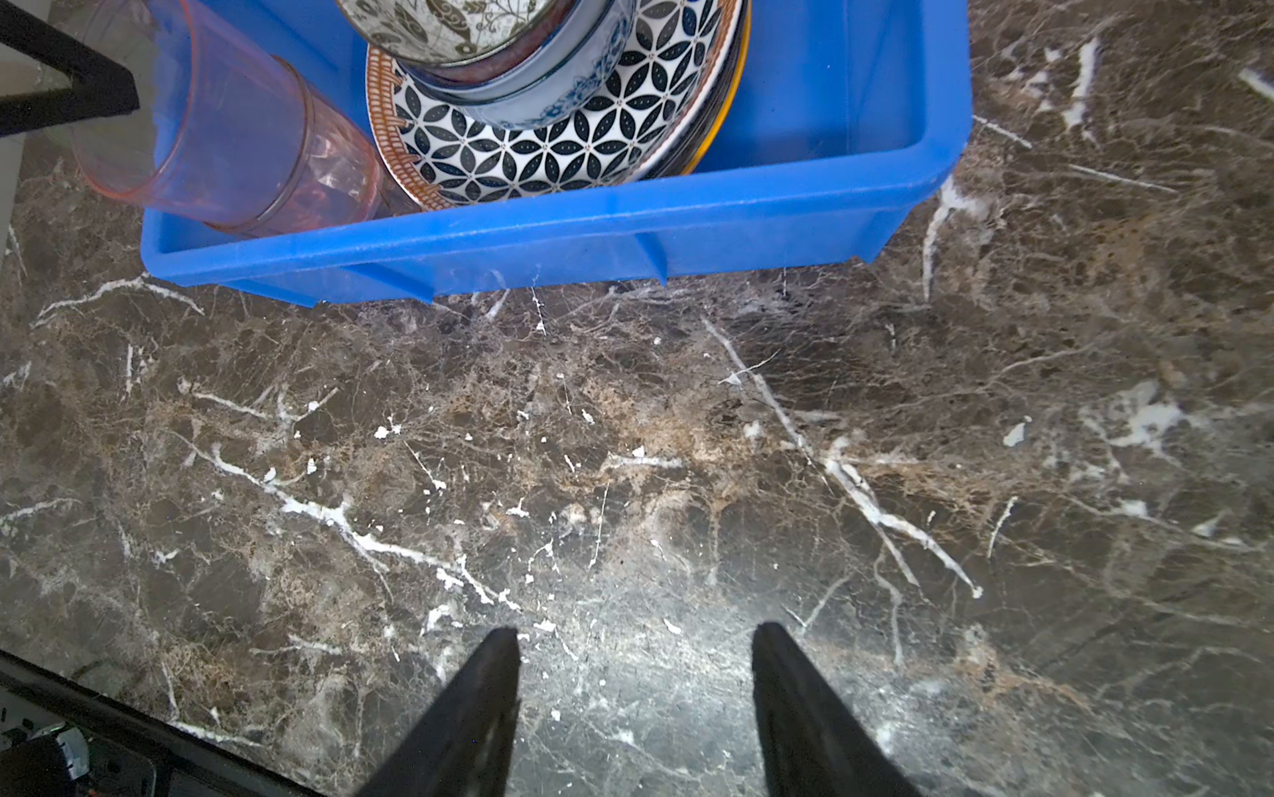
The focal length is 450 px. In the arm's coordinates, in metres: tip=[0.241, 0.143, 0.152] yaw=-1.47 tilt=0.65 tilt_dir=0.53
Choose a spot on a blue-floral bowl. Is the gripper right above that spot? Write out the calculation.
Blue-floral bowl: at (551, 90)
Spot straight below the gripper: (715, 534)
Gap right in the image ~ -0.052 m
Gap up in the image ~ 0.177 m
Image right, in the arm's axes = (cos(yaw), sin(yaw)) = (cos(-1.47), sin(-1.47)) = (0.101, -0.995)
Image up, in the arm's axes = (-sin(yaw), cos(yaw)) = (0.995, 0.101)
Move = gap right * image right + gap up * image up = -0.052 * (0.101, -0.995) + 0.177 * (0.995, 0.101) = (0.171, 0.070) m
Target = tip + move = (0.241, 0.143) + (0.171, 0.070) = (0.412, 0.213) m
Length of the move = sqrt(0.171**2 + 0.070**2) = 0.185 m
Lined up (within 0.02 m)? 0.185 >= 0.02, so no
